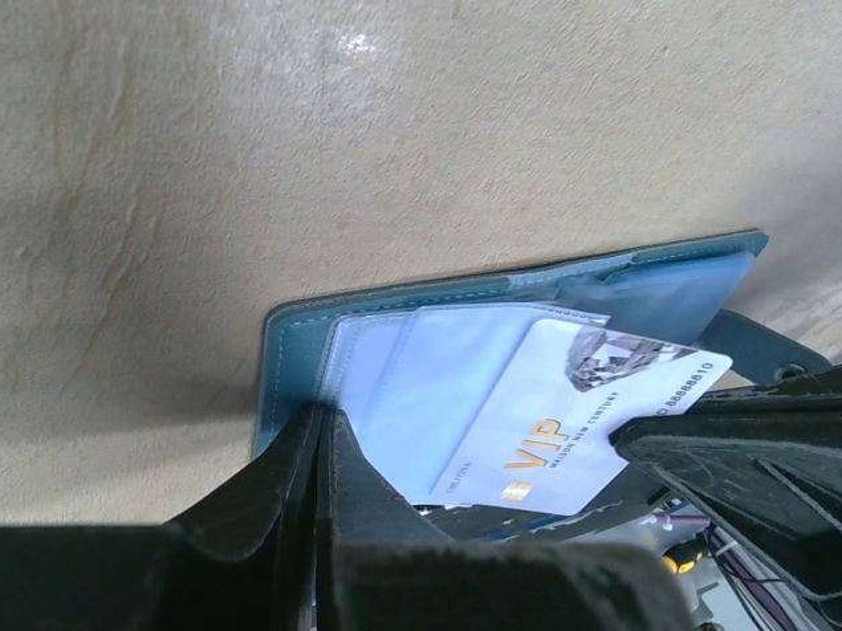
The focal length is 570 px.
Input: How far forward until the jaws are level with the white credit card at pixel <589, 377>?
Output: 1.0 centimeters.
Input: Side of the white credit card at pixel <589, 377> with respect to the end effector: left or right?
Output: Right.
